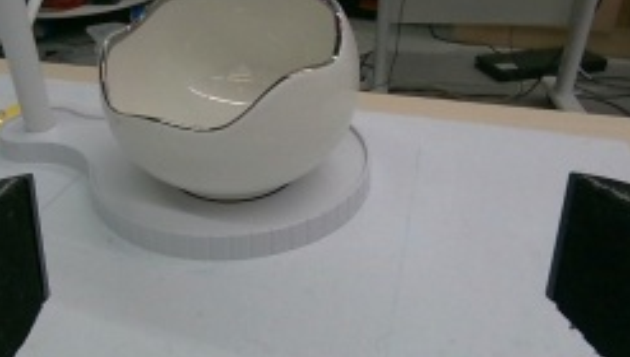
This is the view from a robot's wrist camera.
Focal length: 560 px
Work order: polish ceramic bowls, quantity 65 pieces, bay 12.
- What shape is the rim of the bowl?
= The rim is wavy, dipping and rising as it goes around.
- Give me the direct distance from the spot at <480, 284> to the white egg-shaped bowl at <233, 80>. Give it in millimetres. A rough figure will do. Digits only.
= 168
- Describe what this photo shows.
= A glossy white bowl with a dark, shiny edge sits on a low white stand on a pale tabletop. Two dark gripper fingers show at the left and right edges. Behind the table are pale legs or supports, some cables and a flat dark device.
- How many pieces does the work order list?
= 65 pieces
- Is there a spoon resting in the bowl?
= No, there is no spoon in the bowl.
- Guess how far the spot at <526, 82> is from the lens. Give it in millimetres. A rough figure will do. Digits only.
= 2091
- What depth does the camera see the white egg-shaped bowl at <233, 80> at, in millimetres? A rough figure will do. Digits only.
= 315
